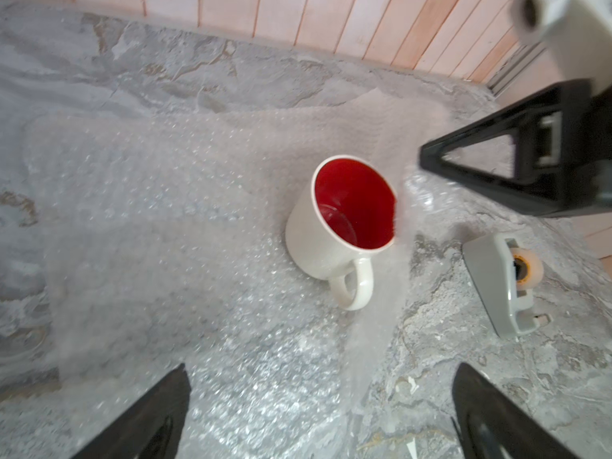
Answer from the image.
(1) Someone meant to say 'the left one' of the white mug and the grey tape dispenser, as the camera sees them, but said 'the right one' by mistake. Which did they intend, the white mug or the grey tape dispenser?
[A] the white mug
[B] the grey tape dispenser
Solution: [A] the white mug
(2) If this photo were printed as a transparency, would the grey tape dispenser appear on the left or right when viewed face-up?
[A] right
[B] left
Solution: [A] right
